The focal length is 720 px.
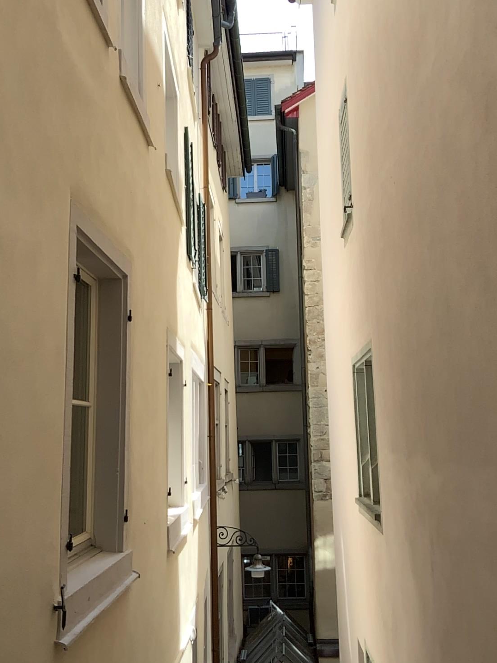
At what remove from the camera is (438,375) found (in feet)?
11.1

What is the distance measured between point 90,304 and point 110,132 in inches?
37.3

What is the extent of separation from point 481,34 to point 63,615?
2747mm

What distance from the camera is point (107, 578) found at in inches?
137

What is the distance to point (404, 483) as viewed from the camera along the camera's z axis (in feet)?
14.3

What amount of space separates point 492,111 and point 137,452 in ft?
9.68

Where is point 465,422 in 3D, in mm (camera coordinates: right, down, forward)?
(880, 369, 2933)

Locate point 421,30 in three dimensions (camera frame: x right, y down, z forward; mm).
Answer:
(829, -1442, 3401)

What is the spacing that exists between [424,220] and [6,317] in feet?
6.85

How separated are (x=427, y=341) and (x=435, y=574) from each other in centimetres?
115

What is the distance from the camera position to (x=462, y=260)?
288 centimetres

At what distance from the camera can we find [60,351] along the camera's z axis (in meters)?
2.96

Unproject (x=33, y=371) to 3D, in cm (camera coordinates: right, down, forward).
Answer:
(-77, 14, 258)

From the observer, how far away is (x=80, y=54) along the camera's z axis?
3.19 m

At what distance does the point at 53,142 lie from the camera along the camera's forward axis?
2.85m

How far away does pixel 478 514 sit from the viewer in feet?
9.18

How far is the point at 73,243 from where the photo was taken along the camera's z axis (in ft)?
10.8

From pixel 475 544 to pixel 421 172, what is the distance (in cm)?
177
